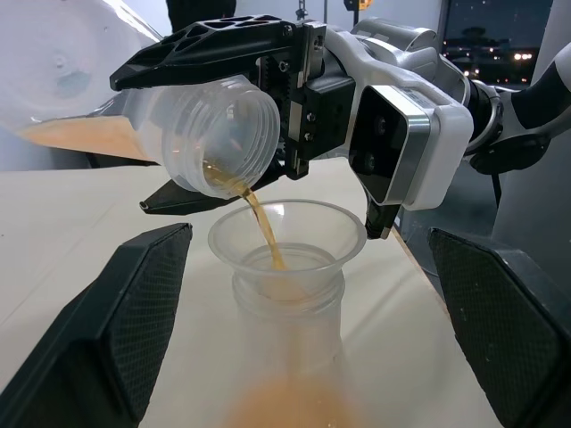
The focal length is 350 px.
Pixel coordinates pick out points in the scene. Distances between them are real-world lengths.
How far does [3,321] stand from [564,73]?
49.3 cm

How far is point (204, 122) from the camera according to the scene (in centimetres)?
12.0

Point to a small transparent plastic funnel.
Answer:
[287, 234]

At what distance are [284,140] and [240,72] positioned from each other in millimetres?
39

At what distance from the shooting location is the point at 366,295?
32.4cm

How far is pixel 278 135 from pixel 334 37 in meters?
0.049

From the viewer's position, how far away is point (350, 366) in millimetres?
246

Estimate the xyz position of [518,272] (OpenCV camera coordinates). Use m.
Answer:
(0.045, 0.011, 0.067)

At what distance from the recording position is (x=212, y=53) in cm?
10.6

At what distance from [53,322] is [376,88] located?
0.422 feet

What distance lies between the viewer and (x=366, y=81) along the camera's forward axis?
0.448 ft

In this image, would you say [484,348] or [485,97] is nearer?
[484,348]

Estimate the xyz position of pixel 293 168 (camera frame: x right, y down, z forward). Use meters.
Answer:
(0.003, -0.020, 0.151)

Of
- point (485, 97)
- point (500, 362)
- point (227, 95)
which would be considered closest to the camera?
point (500, 362)

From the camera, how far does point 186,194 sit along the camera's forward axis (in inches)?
5.65

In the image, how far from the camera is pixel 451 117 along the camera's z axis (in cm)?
11.9

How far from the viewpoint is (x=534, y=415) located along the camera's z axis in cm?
6.2

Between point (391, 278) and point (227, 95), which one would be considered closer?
point (227, 95)
